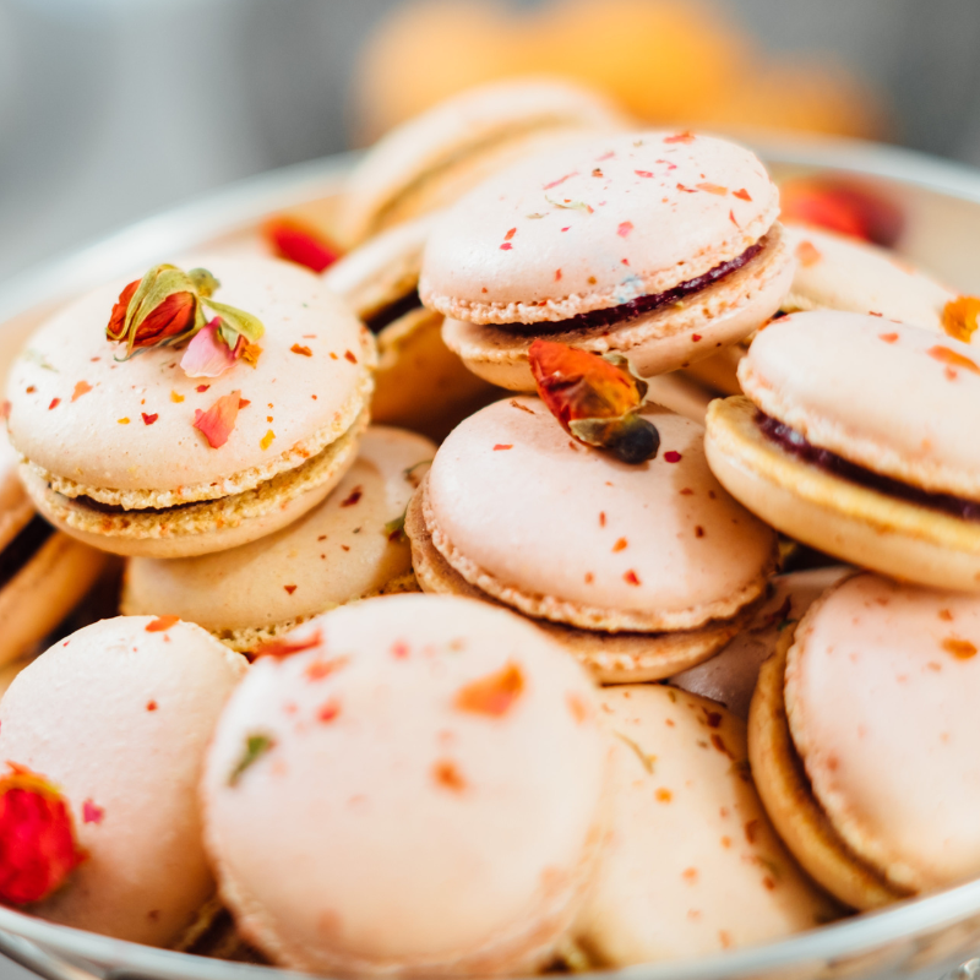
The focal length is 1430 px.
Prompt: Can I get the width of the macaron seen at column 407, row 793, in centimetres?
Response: 4.3 centimetres, roughly.

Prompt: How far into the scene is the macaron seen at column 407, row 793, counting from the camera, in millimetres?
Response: It's roughly 145 millimetres from the lens.

